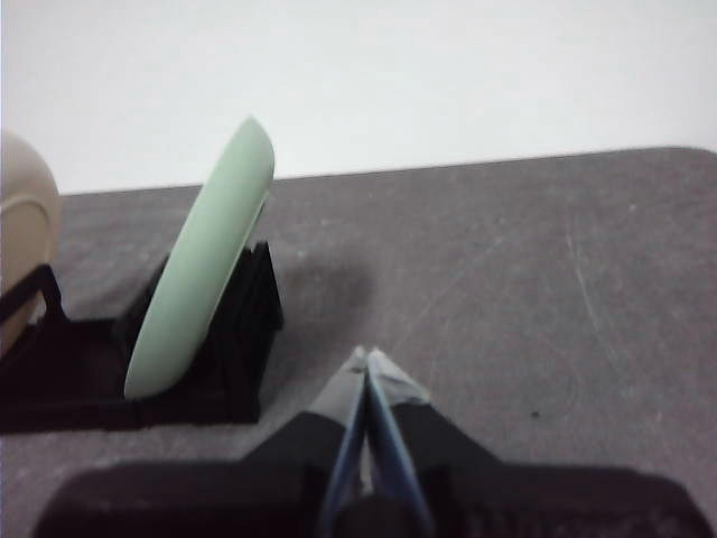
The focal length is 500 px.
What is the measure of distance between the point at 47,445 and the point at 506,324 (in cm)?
33.2

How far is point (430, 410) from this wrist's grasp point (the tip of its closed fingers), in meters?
0.037

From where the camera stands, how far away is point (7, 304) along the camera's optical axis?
355 millimetres

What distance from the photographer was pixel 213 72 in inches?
28.37

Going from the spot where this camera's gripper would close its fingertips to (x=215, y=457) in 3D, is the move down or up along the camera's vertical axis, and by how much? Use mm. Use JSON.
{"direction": "down", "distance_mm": 90}

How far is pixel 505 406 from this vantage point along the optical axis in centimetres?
32.2

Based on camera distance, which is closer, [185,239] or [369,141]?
[185,239]

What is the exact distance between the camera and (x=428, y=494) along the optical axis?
68 millimetres

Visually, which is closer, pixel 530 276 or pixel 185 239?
pixel 185 239

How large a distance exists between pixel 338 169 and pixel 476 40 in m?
0.264

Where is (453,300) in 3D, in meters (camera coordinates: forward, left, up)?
(0.435, -0.074, -0.029)

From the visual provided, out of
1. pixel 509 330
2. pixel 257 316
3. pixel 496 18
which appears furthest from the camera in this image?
pixel 496 18

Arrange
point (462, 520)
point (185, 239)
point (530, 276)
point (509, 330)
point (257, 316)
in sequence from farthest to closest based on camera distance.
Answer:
point (530, 276)
point (509, 330)
point (257, 316)
point (185, 239)
point (462, 520)

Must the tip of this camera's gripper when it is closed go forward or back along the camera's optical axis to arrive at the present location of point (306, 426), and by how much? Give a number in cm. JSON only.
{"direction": "back", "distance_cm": 4.4}

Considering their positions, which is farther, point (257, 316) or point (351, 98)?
point (351, 98)

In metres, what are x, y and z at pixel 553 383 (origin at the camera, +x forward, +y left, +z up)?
(0.335, -0.123, -0.077)

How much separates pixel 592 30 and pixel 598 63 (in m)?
0.044

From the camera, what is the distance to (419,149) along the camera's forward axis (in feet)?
2.491

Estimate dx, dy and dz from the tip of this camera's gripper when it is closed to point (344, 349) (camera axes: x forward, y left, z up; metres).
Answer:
(0.257, 0.018, -0.038)

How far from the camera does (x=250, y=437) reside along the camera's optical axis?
319 mm

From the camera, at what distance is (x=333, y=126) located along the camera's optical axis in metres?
0.748

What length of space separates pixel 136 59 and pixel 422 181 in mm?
439

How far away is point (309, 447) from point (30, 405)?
33.2cm

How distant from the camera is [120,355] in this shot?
317mm

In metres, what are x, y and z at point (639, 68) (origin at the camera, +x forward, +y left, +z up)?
(0.697, -0.373, 0.273)

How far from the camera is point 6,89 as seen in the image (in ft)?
2.413

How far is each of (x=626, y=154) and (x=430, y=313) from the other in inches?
19.45
